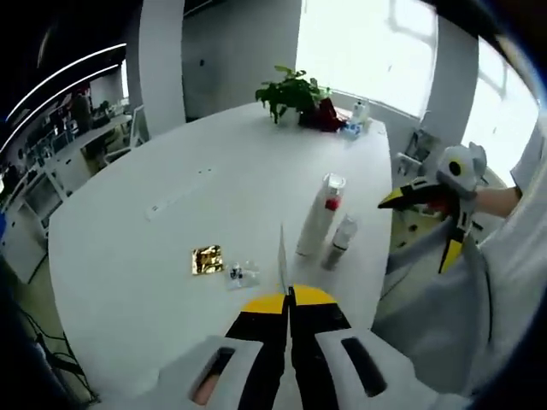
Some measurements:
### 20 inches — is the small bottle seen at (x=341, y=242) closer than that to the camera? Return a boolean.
true

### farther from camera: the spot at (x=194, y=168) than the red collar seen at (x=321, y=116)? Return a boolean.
false

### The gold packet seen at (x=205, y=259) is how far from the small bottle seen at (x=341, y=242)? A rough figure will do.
10 inches

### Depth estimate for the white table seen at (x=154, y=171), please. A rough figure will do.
23 inches

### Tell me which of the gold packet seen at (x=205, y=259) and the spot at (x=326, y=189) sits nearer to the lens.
the spot at (x=326, y=189)

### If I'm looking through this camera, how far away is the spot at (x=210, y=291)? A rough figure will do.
12 inches

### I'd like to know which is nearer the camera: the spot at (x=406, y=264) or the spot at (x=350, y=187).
the spot at (x=406, y=264)

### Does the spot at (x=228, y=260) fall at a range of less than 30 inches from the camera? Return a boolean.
true

